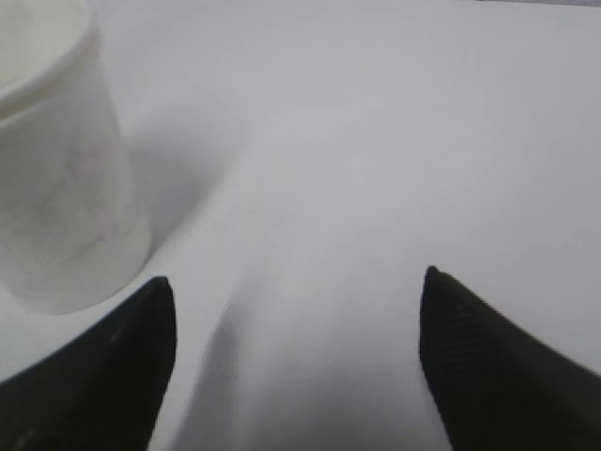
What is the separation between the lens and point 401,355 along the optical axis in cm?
14.5

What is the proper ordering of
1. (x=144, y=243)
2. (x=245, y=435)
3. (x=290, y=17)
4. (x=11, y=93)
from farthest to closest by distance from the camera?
(x=290, y=17) > (x=144, y=243) > (x=245, y=435) > (x=11, y=93)

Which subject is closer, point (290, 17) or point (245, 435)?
point (245, 435)

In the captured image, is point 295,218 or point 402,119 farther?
point 402,119

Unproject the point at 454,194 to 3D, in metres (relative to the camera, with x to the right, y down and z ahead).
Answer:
(0.064, -0.006, 0.194)

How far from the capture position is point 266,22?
1.115ft

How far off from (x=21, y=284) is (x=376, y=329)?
0.376ft

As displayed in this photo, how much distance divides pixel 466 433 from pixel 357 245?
0.294 ft

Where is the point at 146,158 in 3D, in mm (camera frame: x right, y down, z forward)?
(-78, -25, 230)

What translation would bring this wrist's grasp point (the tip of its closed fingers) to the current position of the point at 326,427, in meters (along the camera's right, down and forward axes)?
(0.008, 0.036, 0.010)

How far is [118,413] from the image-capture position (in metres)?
0.085

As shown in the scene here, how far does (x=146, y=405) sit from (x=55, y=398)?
0.033 metres

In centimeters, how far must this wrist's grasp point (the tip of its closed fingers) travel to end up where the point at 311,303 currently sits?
4.1

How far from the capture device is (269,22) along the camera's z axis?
1.114 ft

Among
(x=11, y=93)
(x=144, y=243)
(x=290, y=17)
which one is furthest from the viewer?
(x=290, y=17)

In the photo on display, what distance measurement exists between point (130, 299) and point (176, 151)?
0.140 m

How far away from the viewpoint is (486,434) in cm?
8.6

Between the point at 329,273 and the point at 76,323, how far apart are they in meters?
0.090

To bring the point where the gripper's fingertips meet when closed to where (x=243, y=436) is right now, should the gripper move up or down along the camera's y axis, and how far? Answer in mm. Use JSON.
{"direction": "down", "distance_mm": 39}

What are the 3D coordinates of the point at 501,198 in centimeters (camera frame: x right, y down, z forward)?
(8.2, -0.4, 19.0)

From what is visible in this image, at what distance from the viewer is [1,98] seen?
0.103 meters

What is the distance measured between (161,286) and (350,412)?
66 mm

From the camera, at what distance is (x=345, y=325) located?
0.154m

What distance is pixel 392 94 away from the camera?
25.5cm

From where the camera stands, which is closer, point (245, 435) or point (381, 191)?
point (245, 435)

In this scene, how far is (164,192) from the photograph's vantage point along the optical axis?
0.211 metres

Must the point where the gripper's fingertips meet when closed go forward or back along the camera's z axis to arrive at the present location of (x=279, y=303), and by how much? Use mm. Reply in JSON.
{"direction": "forward", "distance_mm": 41}
